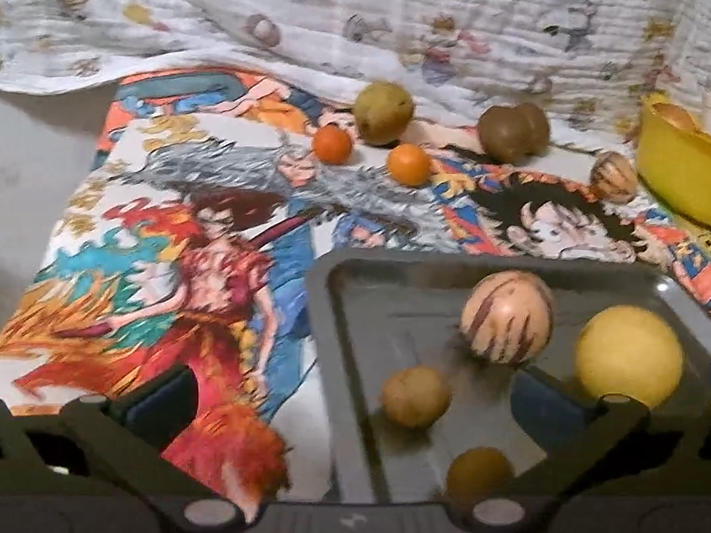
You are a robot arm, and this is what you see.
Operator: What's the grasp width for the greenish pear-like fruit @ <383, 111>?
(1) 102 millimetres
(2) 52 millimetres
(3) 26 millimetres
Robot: (2)
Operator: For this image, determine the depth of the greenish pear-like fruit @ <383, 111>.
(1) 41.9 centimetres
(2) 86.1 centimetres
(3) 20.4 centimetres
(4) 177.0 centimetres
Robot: (1)
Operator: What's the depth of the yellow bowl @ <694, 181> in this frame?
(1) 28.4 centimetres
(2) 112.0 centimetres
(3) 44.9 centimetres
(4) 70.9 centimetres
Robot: (3)
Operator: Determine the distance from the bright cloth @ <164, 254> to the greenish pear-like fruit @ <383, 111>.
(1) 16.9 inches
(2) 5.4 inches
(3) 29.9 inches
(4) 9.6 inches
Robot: (4)
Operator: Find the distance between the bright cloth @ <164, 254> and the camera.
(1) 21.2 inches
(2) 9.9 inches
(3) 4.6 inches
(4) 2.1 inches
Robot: (2)
